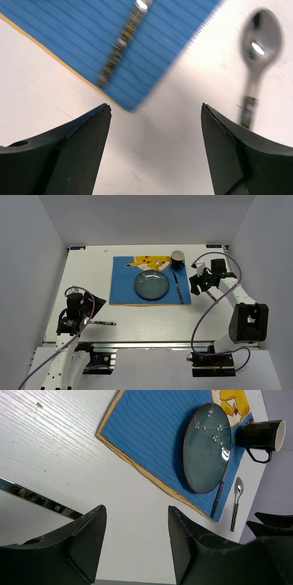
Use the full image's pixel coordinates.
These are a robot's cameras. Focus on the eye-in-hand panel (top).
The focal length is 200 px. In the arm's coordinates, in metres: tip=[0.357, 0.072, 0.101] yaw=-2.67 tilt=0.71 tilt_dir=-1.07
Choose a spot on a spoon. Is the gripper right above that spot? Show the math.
Spoon: at (258, 58)
Where the gripper would land: (160, 87)
Gap right in the image ≈ 0.112 m
Gap up in the image ≈ 0.036 m
Image right, in the arm's axes = (cos(yaw), sin(yaw)) = (cos(-2.67), sin(-2.67)) = (-0.891, -0.454)
Image up, in the arm's axes = (-sin(yaw), cos(yaw)) = (0.454, -0.891)
Move = gap right * image right + gap up * image up = 0.112 * (-0.891, -0.454) + 0.036 * (0.454, -0.891) = (-0.083, -0.083) m
Target = tip + move = (0.357, 0.072) + (-0.083, -0.083) = (0.274, -0.011) m
Length of the move = sqrt((-0.083)^2 + (-0.083)^2) = 0.117 m
Lined up (within 0.02 m)? 0.117 >= 0.02, so no
